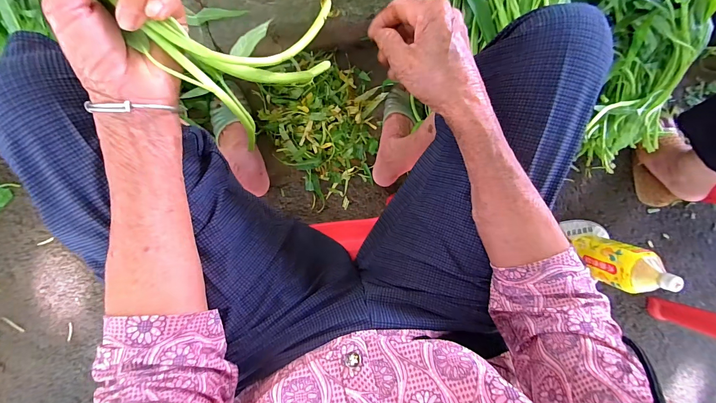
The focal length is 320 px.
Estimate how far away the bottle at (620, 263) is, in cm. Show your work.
Endpoints: (575, 251), (684, 282)
True size ≈ 24.7 cm
Apparent size = sqrt((684 - 575)^2 + (282 - 251)^2) = 113 px
Depth = focal length * true size / apparent size = 320 * 24.7 / 113 = 69.9 cm
